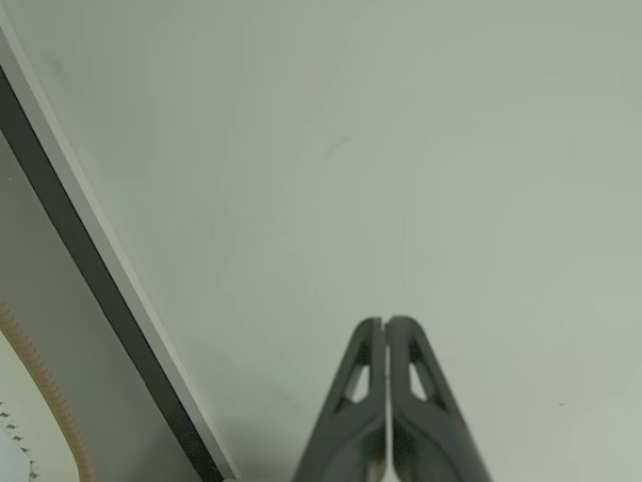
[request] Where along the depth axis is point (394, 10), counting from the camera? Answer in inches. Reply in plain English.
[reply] Relative to the camera, point (394, 10) sits at a depth of 19.6in.
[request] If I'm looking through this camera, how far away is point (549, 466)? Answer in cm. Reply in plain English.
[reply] Point (549, 466) lies at roughly 73.8cm from the camera.
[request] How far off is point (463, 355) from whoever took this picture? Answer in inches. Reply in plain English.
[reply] Measured from the camera, point (463, 355) is 26.4in away.
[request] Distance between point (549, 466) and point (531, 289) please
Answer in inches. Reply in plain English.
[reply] As the crow flies, point (549, 466) to point (531, 289) is 13.1in.
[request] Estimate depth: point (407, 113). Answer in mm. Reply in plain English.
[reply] Relative to the camera, point (407, 113) sits at a depth of 540mm.
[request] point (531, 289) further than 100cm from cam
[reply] No.
